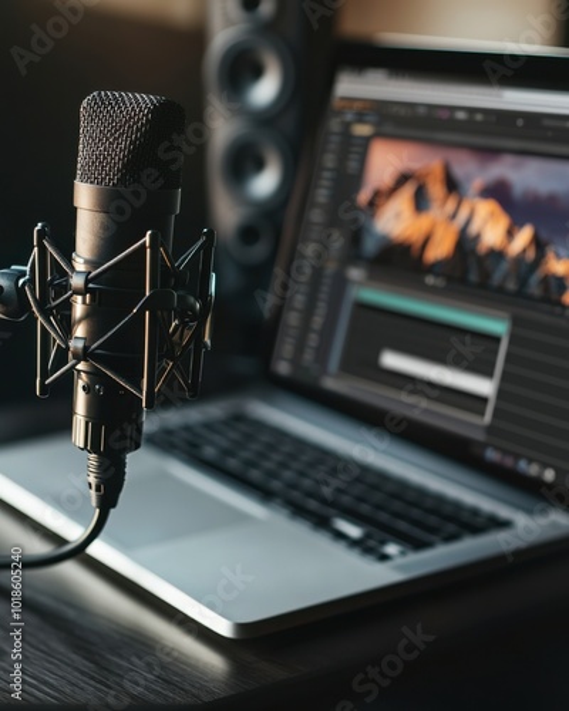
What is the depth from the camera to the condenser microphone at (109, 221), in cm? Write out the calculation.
Edges: (127, 93), (112, 499)
Physical size across the view: about 21.2 cm
Size in pixels = sqrt((127 - 112)^2 + (499 - 93)^2) = 406 px
Focal length: about 1000 px
Distance from the camera = focal length * physical size / size in pixels = 1000 * 21.2 / 406 = 52.2 cm
